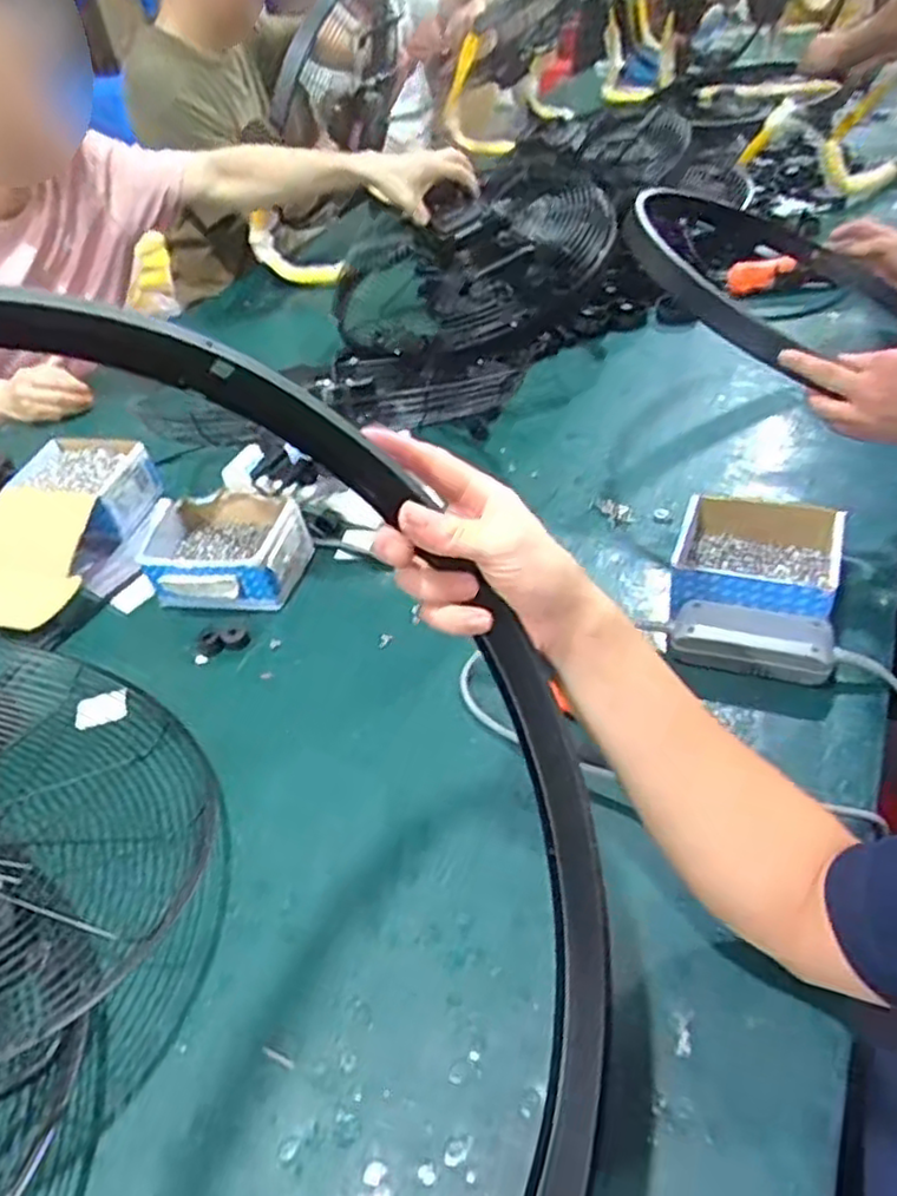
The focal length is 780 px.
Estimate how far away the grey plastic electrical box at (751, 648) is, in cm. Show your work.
Endpoints: (669, 626), (834, 658)
Actual span ≈ 14.3 cm
Apparent span = √((834 - 669)² + (658 - 626)²) = 168 px
Depth = focal length · actual span / apparent span = 780 · 14.3 / 168 = 66.4 cm
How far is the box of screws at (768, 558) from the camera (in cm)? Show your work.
Endpoints: (671, 559), (842, 559)
Actual span ≈ 15.3 cm
Apparent span = 842 - 671 = 171 px
Depth = focal length · actual span / apparent span = 780 · 15.3 / 171 = 69.8 cm
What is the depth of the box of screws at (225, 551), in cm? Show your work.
Endpoints: (138, 555), (313, 555)
Actual span ≈ 19.2 cm
Apparent span = 313 - 138 = 175 px
Depth = focal length · actual span / apparent span = 780 · 19.2 / 175 = 85.6 cm
